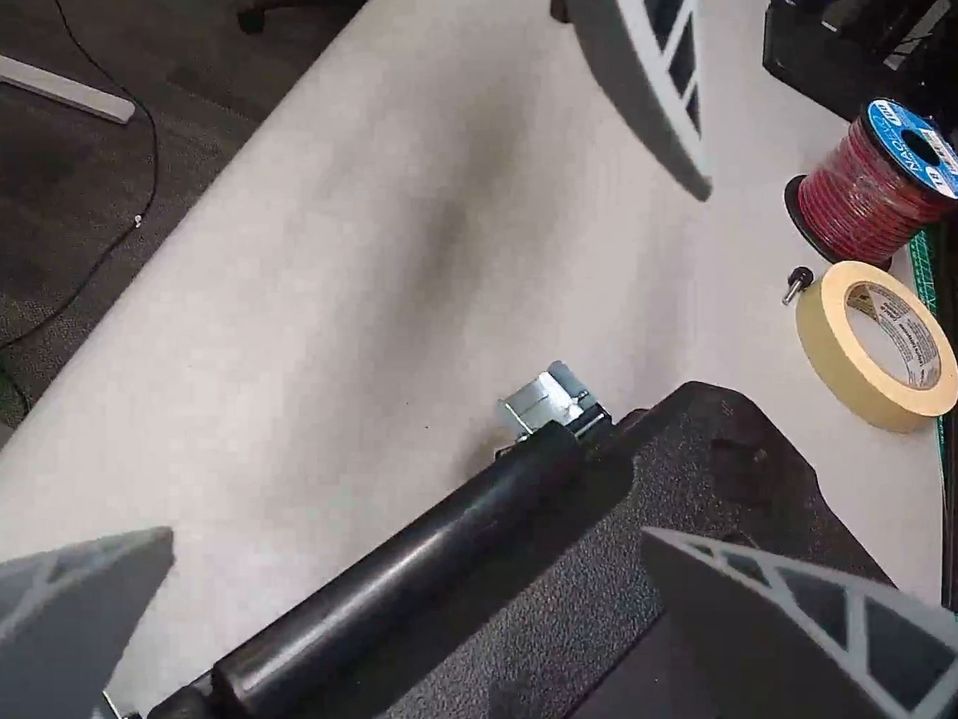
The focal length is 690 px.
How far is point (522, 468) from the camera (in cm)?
18.9
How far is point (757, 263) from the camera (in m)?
0.447
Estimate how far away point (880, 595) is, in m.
0.074
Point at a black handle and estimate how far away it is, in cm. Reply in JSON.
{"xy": [264, 677], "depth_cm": 14.8}
